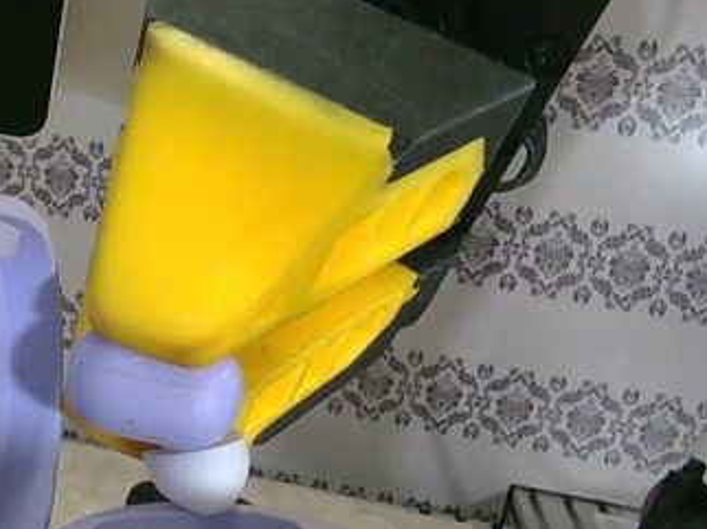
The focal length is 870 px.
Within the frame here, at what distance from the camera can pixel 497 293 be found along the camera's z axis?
0.738 m

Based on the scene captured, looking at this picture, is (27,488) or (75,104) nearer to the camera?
(27,488)

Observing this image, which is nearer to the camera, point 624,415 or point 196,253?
point 196,253

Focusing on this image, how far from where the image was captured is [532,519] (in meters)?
0.706

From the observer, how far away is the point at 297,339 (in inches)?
4.98

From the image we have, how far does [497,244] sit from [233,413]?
2.097 feet

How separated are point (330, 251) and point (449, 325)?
643mm

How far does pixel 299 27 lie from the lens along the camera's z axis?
11.9 cm

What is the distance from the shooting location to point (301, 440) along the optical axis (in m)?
0.765

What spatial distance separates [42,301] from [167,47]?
34 millimetres

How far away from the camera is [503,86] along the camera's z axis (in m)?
0.126

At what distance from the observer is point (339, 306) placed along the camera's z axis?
0.443ft

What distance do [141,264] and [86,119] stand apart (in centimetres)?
66.8

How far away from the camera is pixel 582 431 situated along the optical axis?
75.5 cm

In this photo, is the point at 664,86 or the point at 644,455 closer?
the point at 664,86

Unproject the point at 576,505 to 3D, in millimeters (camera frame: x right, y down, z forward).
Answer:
(186, 204, 746)

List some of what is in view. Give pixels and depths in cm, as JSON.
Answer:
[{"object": "lavender earbud", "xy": [150, 398], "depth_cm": 9.8}]

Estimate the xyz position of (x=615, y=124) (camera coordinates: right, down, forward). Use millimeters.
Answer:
(195, -104, 713)
